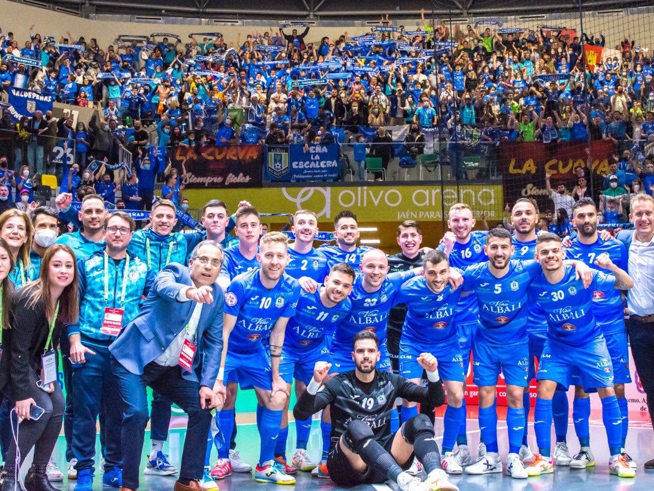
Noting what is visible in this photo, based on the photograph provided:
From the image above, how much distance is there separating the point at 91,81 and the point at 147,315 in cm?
2056

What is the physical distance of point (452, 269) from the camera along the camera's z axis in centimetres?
749

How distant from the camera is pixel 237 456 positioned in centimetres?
816

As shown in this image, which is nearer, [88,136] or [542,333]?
[542,333]

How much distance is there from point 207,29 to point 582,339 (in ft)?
87.1

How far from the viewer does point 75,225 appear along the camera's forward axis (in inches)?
697

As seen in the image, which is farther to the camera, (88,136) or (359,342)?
(88,136)

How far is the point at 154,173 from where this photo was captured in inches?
839

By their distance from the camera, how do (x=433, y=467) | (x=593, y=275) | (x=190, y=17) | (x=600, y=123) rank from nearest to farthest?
(x=433, y=467) → (x=593, y=275) → (x=600, y=123) → (x=190, y=17)

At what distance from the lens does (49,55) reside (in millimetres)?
26836

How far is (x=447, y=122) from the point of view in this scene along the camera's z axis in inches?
842

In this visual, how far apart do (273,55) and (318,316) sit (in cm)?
2197

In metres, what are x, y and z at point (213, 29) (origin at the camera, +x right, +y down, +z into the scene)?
(-4.15, -7.90, 32.00)

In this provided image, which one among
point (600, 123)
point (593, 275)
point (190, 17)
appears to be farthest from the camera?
point (190, 17)

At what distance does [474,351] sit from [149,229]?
127 inches

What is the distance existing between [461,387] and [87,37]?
1059 inches

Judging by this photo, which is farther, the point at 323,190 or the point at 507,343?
the point at 323,190

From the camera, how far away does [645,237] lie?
7968 millimetres

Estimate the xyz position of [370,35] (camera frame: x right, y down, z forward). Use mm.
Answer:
(1473, -7127, 29479)

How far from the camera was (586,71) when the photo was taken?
20.6 meters

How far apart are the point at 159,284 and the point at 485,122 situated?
15.5 meters

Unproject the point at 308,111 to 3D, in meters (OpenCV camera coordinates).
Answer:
(-0.49, -3.56, 23.12)

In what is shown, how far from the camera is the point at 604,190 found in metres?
17.5
